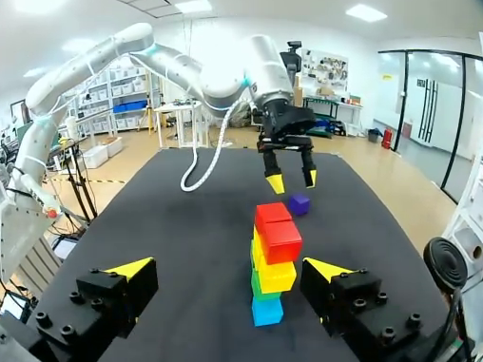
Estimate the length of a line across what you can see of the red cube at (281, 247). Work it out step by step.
Physical size ≈ 3.9 cm
Edge pixels: (278, 221), (284, 262)
Size in pixels = √((284 - 278)² + (262 - 221)²) = 41 px
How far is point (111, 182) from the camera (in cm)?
204.3
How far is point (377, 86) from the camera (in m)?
3.545
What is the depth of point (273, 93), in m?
0.375
